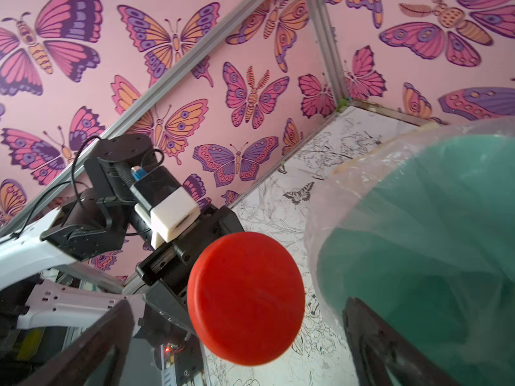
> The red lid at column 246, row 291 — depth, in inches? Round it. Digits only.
4
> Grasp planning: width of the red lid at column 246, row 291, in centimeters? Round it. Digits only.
6
